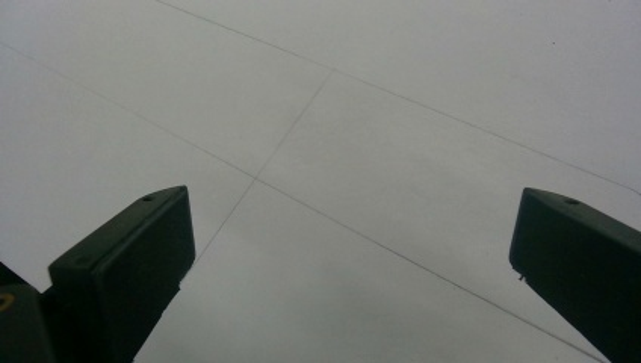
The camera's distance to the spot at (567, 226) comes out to 7.3 centimetres.
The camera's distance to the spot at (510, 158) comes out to 19.0 centimetres.
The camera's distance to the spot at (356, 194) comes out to 18.5 centimetres.
